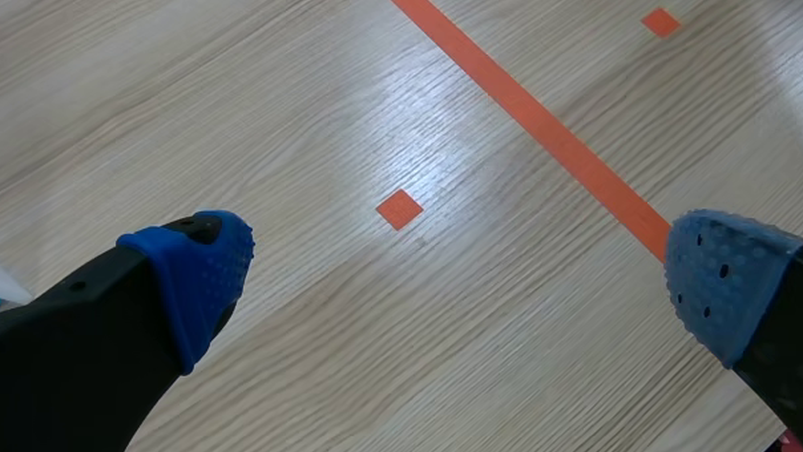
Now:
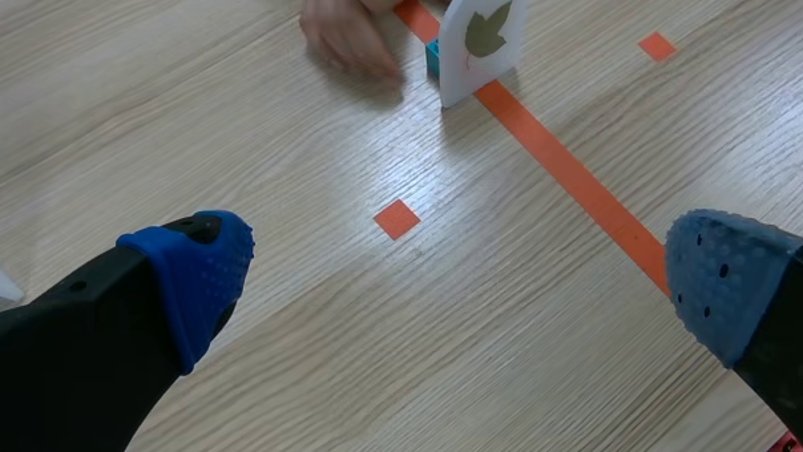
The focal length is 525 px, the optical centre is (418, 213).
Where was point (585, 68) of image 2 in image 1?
[587, 47]
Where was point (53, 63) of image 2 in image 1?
[52, 65]
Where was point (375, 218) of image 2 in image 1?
[377, 209]
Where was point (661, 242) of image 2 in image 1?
[669, 223]
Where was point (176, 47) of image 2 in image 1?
[172, 44]
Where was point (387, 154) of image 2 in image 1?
[388, 144]
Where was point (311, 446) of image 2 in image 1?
[321, 439]
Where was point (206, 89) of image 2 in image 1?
[204, 86]
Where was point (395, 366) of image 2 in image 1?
[402, 357]
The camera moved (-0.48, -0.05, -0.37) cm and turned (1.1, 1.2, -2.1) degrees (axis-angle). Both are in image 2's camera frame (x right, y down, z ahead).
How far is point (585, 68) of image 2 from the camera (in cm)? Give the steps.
In image 1: (587, 47)
Lens distortion: small
Corrected for the turn = (587, 47) rotated by (-1.1, -1.2, 2.1) degrees = (580, 65)
Shift in x = 580 - 585 = -5 px, too small to triangulate
Estimated depth ≈ 35.0 cm
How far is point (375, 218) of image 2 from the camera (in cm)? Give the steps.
In image 1: (377, 209)
Lens distortion: small
Corrected for the turn = (377, 209) rotated by (-1.1, -1.2, 2.1) degrees = (366, 217)
Shift in x = 366 - 375 = -9 px, too small to triangulate
Estimated depth ≈ 31.0 cm
